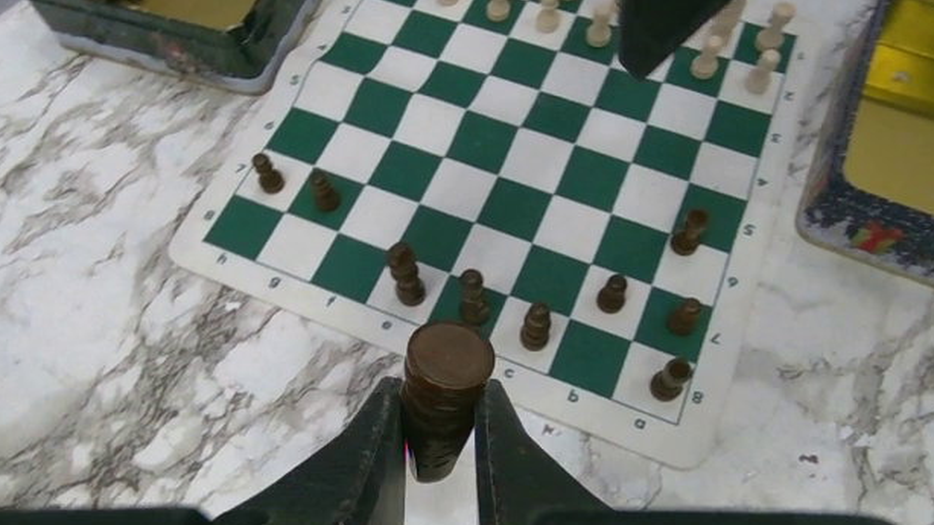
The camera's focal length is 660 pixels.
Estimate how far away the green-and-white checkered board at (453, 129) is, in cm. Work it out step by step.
True size ~ 33.4 cm
Opposite edges: (285, 63), (763, 253)
Apparent size = sqrt((763 - 285)**2 + (253 - 63)**2) = 514 px
Depth = focal length * true size / apparent size = 660 * 33.4 / 514 = 42.9 cm
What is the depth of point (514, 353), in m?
0.369
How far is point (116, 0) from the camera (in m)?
0.482
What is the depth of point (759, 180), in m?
0.409
